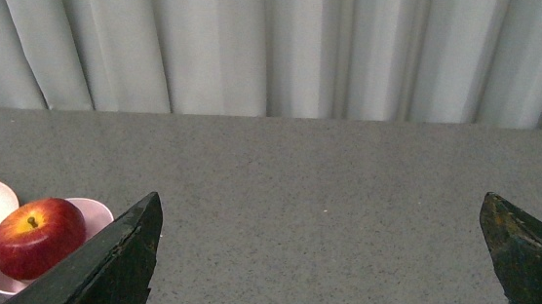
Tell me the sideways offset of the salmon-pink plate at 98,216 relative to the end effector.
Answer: 21.7 cm to the left
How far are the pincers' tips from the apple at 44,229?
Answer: 36.3 cm
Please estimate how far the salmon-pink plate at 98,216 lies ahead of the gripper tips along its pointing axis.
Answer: 24.5 cm
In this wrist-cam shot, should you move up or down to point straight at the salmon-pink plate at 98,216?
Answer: down
